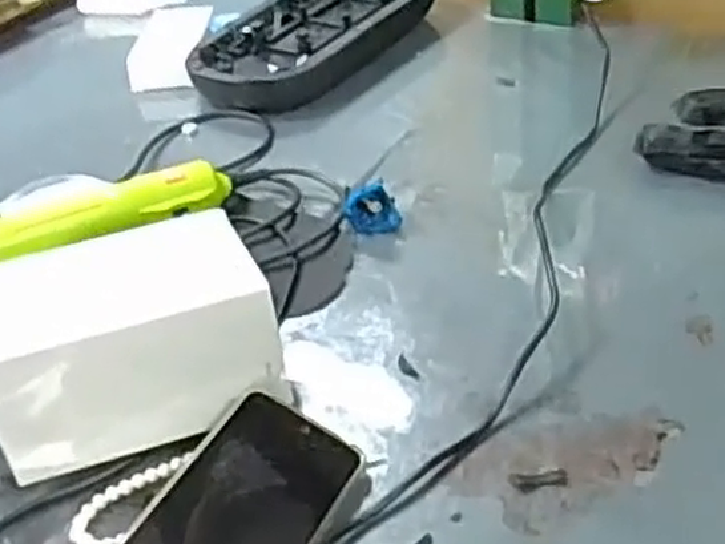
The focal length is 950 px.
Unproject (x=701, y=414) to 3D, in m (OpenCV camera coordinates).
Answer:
(0.192, 0.081, 0.532)

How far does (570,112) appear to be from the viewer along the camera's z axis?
1.00m

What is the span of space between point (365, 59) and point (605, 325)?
44.3cm

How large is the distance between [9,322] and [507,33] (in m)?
0.66

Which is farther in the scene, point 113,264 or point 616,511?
point 113,264

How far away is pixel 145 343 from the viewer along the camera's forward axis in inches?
20.79

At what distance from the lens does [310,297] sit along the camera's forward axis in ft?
2.15

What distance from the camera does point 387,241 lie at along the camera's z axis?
2.324 ft

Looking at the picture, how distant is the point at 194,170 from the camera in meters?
0.74

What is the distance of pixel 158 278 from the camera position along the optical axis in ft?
1.78

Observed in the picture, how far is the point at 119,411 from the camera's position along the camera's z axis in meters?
0.55

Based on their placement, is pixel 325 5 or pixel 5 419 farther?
pixel 325 5

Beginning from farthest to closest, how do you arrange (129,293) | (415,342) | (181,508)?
(415,342) > (129,293) > (181,508)

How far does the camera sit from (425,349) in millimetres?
609

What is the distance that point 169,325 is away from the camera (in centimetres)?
52.5

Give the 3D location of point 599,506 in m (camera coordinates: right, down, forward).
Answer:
(0.123, 0.122, 0.492)

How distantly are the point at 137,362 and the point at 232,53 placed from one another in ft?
1.54

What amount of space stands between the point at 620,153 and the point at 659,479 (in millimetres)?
334

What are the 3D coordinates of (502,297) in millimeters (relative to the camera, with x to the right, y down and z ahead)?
(94, 17, 640)

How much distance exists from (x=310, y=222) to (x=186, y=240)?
6.98 inches

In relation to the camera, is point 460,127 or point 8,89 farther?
point 8,89

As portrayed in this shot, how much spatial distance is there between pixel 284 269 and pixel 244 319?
0.15 meters

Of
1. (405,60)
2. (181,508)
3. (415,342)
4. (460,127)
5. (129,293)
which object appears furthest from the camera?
(405,60)
